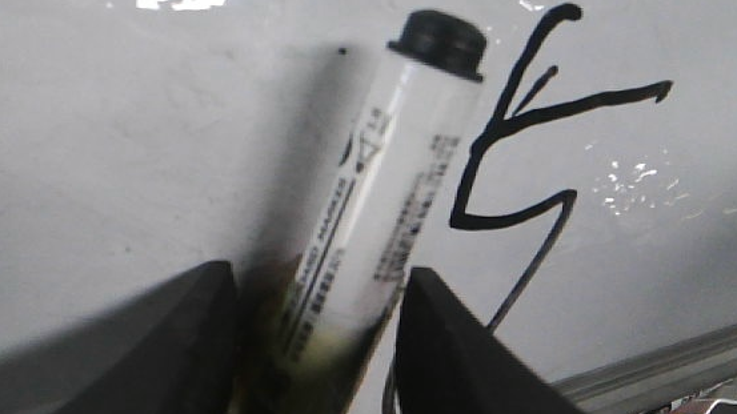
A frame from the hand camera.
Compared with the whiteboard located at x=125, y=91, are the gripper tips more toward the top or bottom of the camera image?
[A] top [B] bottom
[B]
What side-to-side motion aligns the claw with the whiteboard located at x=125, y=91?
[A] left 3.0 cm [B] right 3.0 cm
[A]
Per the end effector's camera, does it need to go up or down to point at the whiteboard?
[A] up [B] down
[A]
